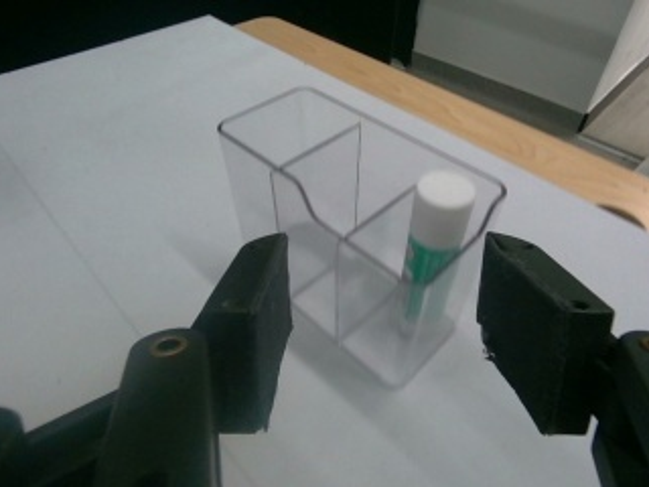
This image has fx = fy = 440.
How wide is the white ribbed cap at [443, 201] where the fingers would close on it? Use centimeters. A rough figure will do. 2 centimeters.
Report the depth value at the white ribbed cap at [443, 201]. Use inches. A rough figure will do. 7 inches.
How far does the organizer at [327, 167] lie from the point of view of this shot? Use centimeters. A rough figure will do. 22 centimeters.
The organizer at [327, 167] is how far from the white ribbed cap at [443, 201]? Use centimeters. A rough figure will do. 7 centimeters.
